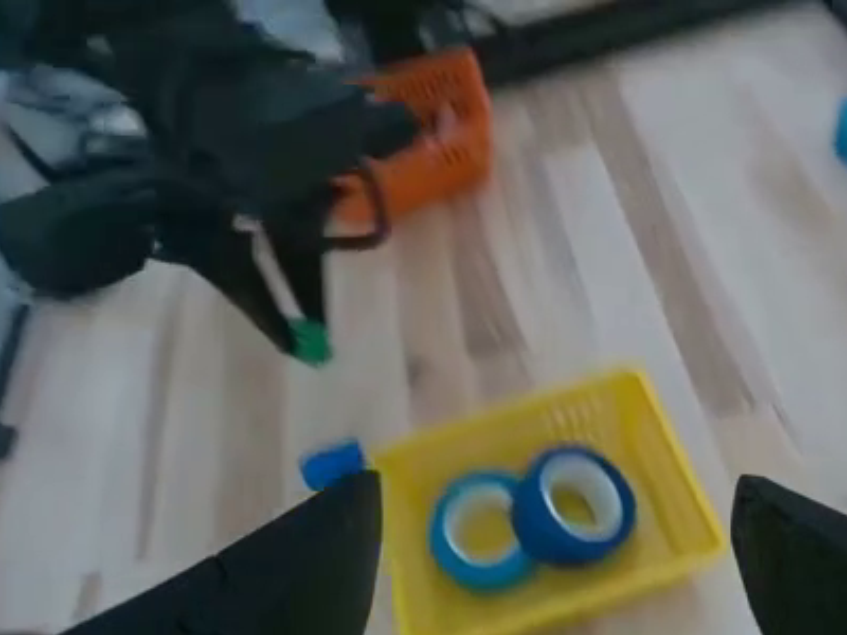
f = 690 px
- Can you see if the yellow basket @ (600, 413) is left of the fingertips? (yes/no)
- no
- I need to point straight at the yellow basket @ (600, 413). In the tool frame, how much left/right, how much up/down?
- right by 4.8 cm, down by 9.3 cm
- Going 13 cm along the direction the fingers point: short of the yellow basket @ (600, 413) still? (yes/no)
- yes
